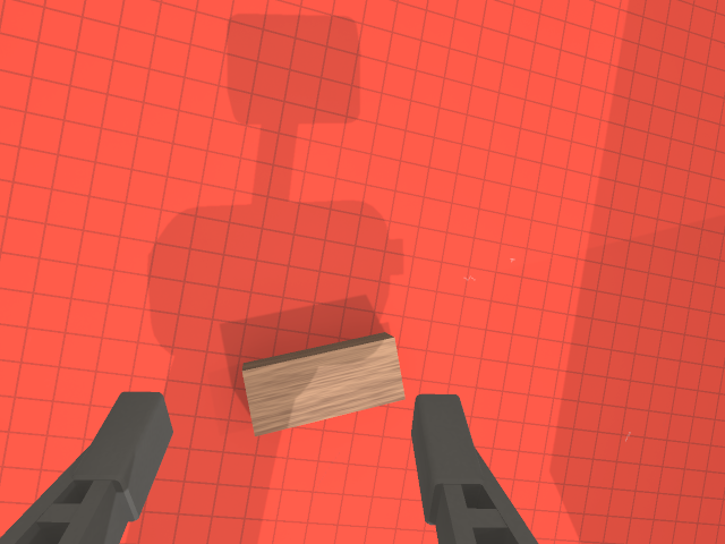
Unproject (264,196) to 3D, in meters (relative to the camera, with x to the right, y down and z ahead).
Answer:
(-0.044, -0.034, 0.195)

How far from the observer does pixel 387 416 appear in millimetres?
211

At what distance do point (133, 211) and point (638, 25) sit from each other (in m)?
0.266

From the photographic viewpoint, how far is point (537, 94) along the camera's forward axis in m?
0.226

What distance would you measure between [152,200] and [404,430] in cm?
15.5

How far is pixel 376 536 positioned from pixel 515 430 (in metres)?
0.085

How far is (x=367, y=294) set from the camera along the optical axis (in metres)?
0.207

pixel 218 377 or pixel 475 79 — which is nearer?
pixel 218 377

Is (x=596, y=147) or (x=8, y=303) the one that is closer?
(x=8, y=303)

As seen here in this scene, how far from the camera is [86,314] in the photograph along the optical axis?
179 mm

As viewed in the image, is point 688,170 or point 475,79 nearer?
point 475,79

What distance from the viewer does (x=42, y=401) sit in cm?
17.5

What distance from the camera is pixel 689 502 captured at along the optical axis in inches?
9.98

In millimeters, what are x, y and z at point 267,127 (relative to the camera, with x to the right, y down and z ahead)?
(-42, -64, 194)

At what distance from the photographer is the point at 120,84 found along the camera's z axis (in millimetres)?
180

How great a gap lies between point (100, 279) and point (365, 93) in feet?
0.467

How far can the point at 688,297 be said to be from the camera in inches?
9.84

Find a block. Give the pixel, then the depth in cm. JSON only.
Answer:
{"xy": [322, 382], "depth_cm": 18.8}
